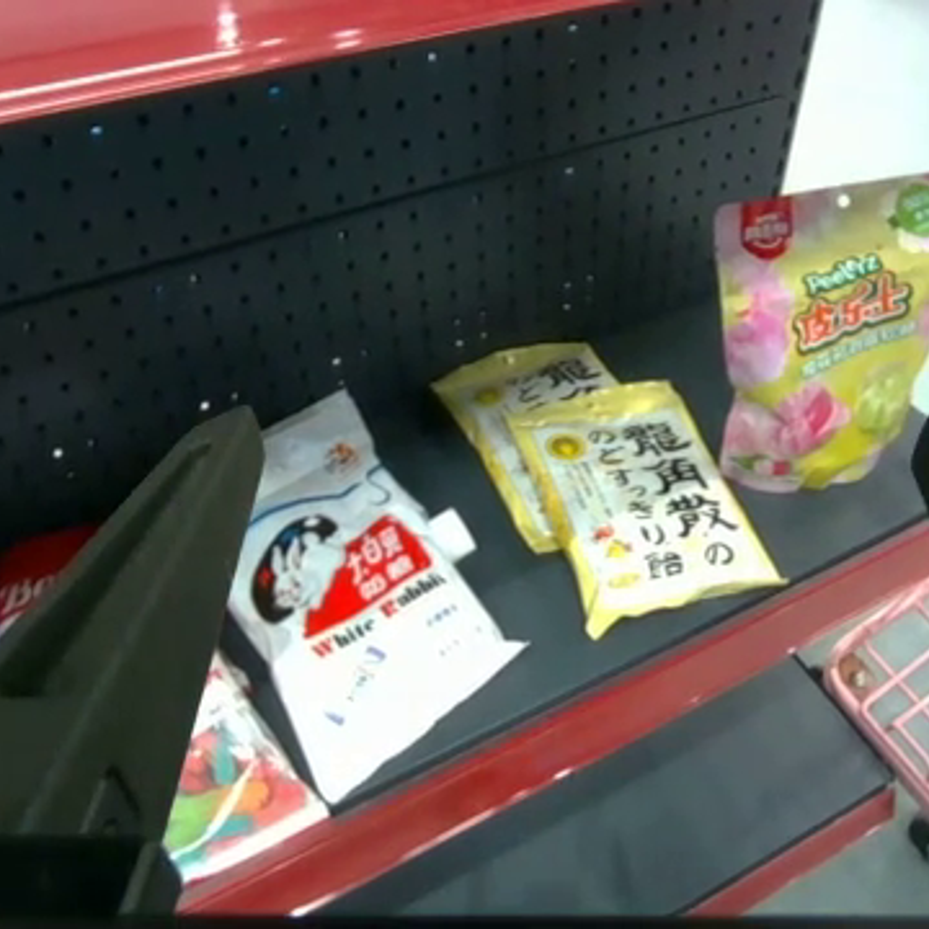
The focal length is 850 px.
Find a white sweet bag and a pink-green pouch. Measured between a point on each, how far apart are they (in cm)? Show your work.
White sweet bag: at (352, 607), depth ≈ 47.9 cm
Pink-green pouch: at (839, 326), depth ≈ 52.3 cm
Gap across the image ≈ 33.7 cm
Depth gap = 52.3 - 47.9 = 4.4 cm
Straight-line distance = √(gap across the image² + depth gap²) = √(33.7² + 4.4²) = 34.0 cm
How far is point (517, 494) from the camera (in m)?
0.572
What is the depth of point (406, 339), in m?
0.625
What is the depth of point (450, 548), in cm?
52.7
